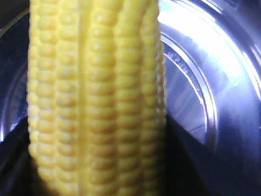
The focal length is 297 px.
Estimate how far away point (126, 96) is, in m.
0.085
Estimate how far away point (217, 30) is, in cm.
17.0
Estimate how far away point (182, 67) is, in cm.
18.2
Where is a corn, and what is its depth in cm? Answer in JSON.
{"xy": [95, 68], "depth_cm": 8.3}
